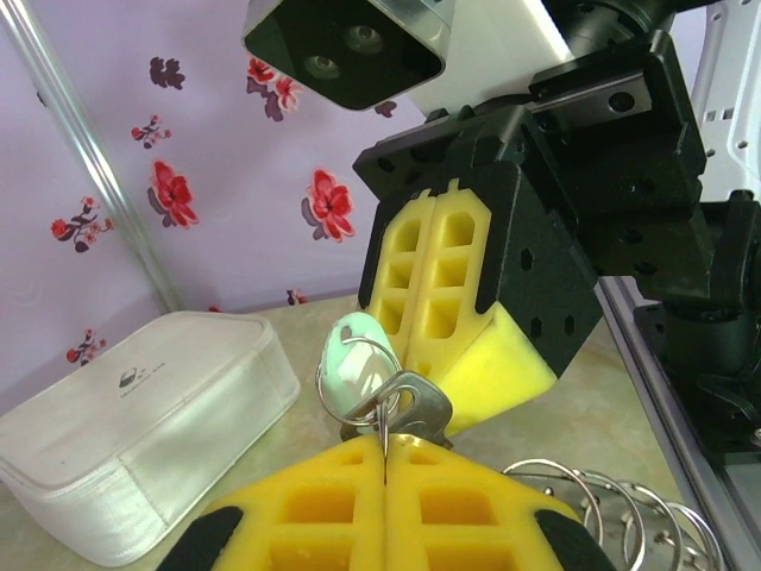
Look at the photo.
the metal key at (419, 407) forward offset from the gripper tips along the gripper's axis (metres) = 0.01
